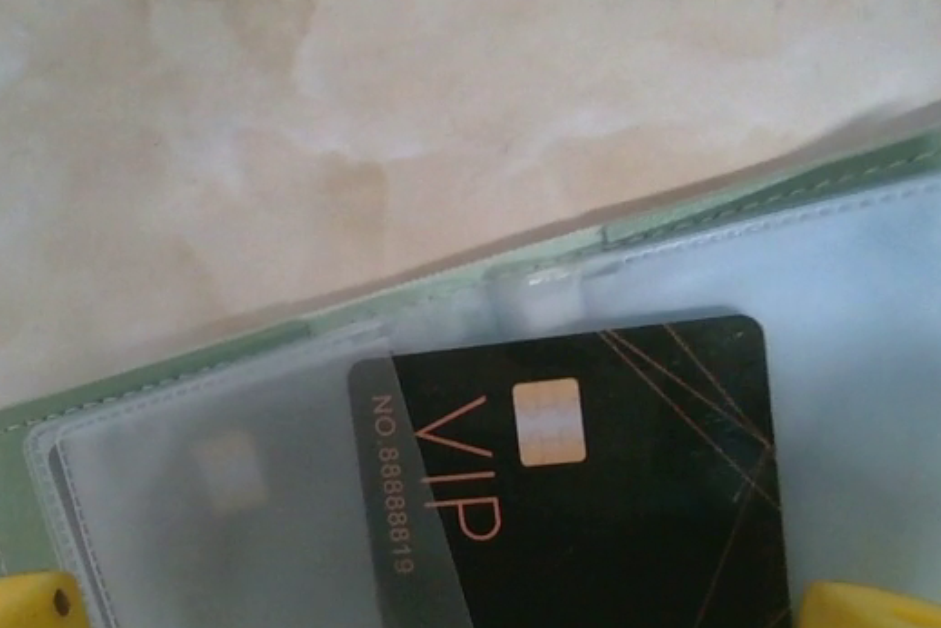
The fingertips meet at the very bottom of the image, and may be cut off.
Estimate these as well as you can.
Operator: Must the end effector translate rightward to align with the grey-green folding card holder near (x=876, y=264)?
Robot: Yes.
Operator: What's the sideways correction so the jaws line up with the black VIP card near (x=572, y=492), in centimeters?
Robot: It comes to 1.8 centimeters to the right.
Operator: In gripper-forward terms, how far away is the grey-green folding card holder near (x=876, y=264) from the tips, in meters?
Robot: 0.017 meters ahead.
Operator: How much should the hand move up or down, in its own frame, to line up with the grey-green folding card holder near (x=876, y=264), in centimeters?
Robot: Go 4.3 centimeters up.
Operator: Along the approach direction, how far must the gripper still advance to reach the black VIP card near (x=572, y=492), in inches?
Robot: About 0.3 inches.
